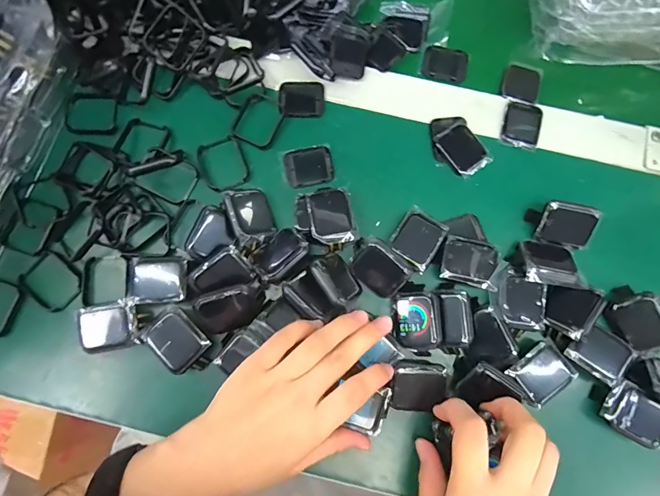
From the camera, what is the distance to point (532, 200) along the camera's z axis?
323 mm

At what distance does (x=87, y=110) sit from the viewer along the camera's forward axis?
1.071 feet

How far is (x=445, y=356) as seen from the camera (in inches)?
11.91

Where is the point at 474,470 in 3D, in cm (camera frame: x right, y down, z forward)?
(8.6, 13.2, 22.5)

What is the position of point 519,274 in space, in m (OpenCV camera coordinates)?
(0.147, 0.021, 0.295)

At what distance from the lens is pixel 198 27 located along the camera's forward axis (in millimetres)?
316

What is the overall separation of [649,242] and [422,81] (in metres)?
0.235

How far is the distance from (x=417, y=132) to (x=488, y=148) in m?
0.063

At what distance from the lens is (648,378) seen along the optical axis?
28.3 centimetres

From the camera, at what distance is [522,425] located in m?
0.236

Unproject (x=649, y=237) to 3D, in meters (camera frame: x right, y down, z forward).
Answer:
(0.268, -0.009, 0.318)

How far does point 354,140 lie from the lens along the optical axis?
0.329 m

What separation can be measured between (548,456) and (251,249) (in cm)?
24.9

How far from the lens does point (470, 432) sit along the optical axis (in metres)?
0.236

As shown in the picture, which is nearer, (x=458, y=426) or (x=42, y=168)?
(x=458, y=426)

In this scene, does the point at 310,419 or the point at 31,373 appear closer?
the point at 310,419

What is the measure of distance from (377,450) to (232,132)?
1.153 ft

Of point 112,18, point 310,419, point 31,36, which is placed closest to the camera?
point 310,419

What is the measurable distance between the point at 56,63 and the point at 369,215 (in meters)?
0.286

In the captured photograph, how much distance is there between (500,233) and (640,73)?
27.2 centimetres

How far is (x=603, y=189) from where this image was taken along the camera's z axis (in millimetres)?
327

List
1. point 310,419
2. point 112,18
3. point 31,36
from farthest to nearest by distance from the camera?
point 112,18
point 31,36
point 310,419

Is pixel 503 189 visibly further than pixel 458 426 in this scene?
Yes
